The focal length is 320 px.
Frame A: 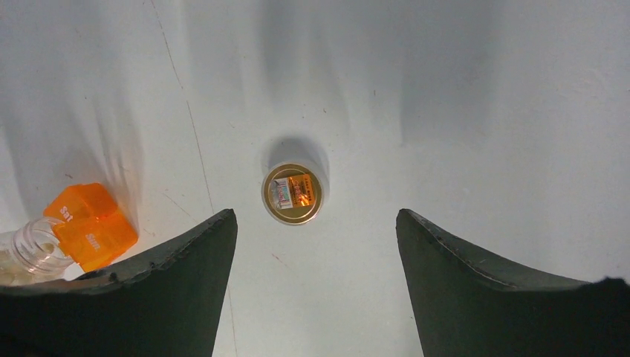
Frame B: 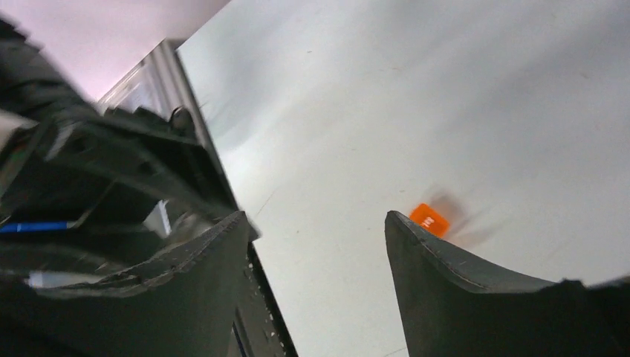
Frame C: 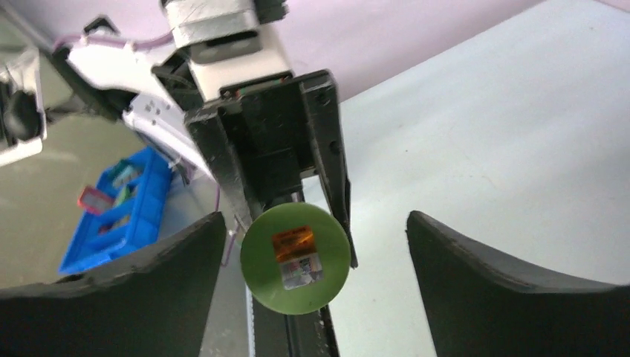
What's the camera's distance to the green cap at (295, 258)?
13.9 centimetres

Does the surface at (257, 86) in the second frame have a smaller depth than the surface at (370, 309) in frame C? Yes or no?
no

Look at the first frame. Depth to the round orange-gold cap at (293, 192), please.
18.7 centimetres

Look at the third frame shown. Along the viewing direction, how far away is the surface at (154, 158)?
87.0 centimetres

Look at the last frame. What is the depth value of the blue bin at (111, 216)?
83.5 centimetres

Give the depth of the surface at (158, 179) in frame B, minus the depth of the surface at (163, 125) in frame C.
-31.2 centimetres

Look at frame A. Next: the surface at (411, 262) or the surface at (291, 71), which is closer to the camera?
the surface at (411, 262)

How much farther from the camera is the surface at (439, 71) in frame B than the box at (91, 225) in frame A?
20.2 centimetres

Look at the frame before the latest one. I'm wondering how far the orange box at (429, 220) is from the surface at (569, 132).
17.6 centimetres

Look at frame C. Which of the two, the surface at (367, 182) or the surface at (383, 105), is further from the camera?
the surface at (383, 105)

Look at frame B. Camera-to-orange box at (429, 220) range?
35.3 centimetres

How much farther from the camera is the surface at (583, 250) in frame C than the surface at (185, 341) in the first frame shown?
30.5 centimetres

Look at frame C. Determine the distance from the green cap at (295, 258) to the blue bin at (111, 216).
87.8 centimetres

